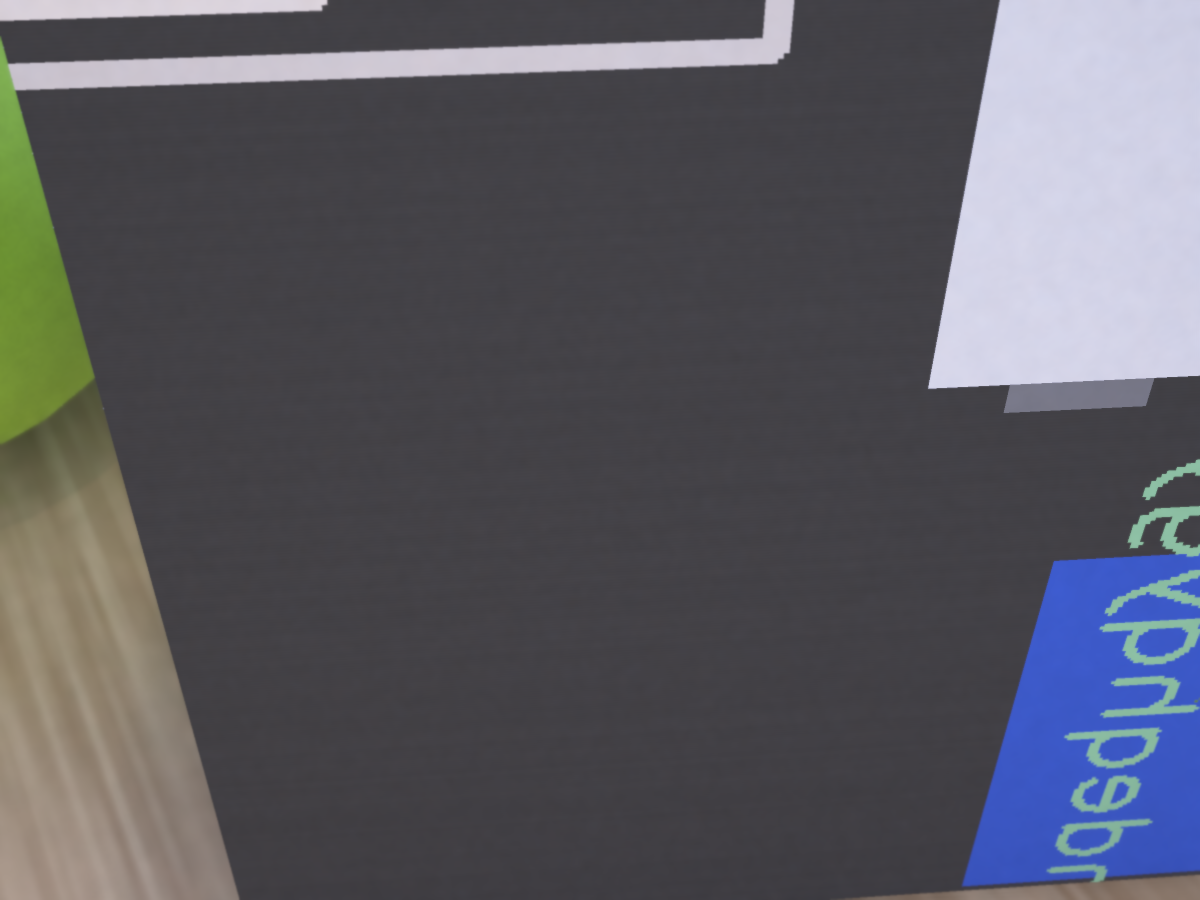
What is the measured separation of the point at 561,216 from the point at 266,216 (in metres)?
0.021

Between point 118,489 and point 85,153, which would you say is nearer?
point 85,153

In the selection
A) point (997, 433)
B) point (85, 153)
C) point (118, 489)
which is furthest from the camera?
point (118, 489)

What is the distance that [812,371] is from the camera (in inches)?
4.82

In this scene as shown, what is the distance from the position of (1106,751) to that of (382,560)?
0.260 feet

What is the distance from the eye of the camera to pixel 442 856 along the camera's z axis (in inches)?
6.40

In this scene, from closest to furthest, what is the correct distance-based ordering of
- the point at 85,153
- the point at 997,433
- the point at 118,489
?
1. the point at 85,153
2. the point at 997,433
3. the point at 118,489

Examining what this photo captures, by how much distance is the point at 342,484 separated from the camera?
0.415 feet

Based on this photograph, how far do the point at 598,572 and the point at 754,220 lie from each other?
1.49 inches

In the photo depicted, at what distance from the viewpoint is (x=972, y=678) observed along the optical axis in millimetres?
150

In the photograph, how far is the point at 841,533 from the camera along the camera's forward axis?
135 millimetres

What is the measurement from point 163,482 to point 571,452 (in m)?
0.033

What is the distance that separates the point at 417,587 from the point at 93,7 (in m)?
0.057

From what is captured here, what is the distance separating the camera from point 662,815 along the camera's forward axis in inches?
6.32

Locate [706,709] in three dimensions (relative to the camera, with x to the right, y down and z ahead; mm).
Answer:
(10, 25, 150)

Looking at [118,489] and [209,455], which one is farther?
[118,489]

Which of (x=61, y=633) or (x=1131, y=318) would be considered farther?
(x=61, y=633)

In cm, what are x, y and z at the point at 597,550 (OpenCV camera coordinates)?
(0.0, 0.9, 13.4)

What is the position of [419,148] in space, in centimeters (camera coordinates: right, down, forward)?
(-1.3, -2.1, 10.6)

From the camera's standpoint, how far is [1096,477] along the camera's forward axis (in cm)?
13.3

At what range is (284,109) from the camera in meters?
0.104

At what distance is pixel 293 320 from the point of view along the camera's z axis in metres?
0.115

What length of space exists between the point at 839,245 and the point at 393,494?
42 mm
